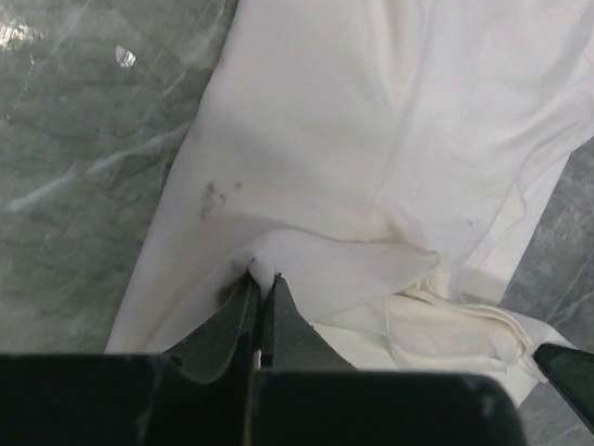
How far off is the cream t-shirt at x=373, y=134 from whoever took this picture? 20.0 cm
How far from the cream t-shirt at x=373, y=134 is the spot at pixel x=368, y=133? 0.3 cm
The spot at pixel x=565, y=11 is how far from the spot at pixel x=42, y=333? 30.2 cm
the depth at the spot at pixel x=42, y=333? 16.1 cm
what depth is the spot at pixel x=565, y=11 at 23.8 cm
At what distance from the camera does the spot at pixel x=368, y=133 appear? 19.8 cm
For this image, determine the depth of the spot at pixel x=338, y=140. 19.3 cm
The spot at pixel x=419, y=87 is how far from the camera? 20.7 cm
